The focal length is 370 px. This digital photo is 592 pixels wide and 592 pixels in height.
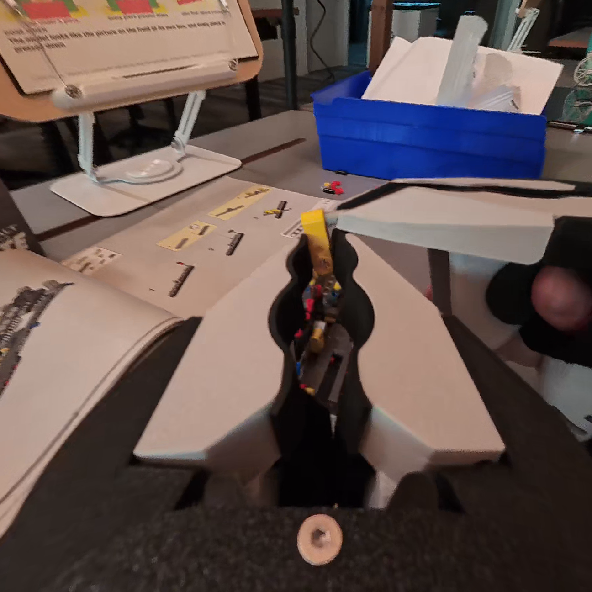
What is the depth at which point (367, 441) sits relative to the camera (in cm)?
7.1

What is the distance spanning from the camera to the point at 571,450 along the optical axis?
6.2 cm

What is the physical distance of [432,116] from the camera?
0.41 meters

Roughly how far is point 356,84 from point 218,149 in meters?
0.25

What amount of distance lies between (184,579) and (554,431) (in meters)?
0.07

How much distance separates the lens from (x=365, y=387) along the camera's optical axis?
0.08 metres

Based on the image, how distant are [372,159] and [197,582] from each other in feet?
1.66

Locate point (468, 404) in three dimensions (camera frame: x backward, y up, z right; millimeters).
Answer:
(-71, -21, 35)

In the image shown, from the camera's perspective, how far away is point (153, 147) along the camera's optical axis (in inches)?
97.61

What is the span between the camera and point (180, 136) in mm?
578

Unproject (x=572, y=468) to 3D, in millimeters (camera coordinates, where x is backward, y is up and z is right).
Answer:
(-59, -29, 47)

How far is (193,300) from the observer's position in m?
0.32

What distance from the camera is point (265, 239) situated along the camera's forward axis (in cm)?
39.1

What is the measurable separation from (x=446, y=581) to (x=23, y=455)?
24.2 centimetres

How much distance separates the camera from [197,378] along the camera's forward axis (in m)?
0.08

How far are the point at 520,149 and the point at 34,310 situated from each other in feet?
1.57

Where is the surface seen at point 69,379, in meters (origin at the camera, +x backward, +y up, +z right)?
(-0.236, -0.049, -0.133)
